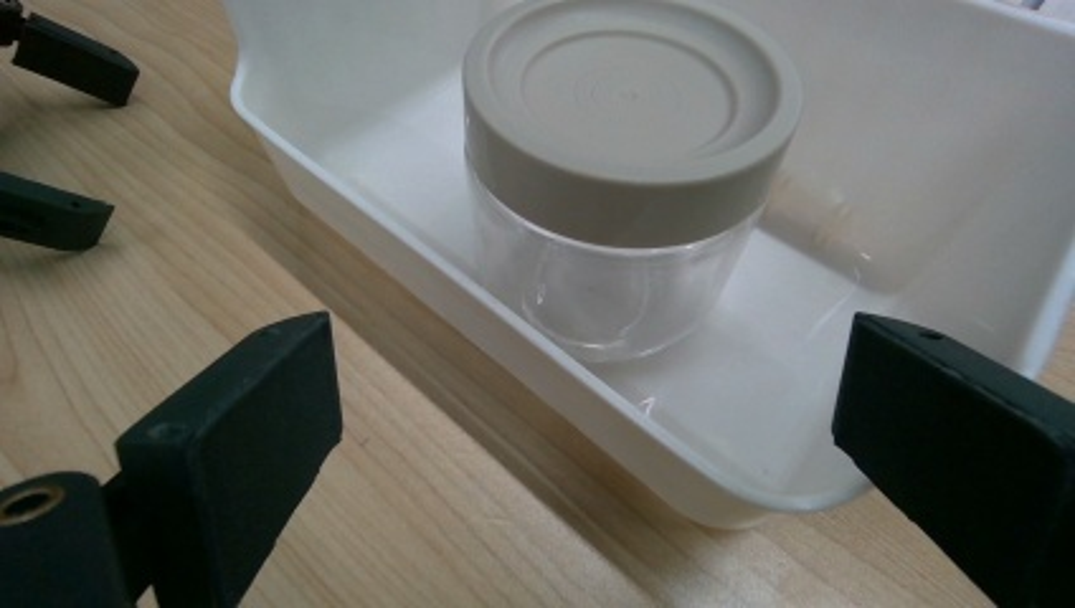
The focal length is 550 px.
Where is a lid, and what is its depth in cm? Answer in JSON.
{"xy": [632, 95], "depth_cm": 13.3}
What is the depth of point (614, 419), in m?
0.129
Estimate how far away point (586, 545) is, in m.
0.153
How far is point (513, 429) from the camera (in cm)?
17.3
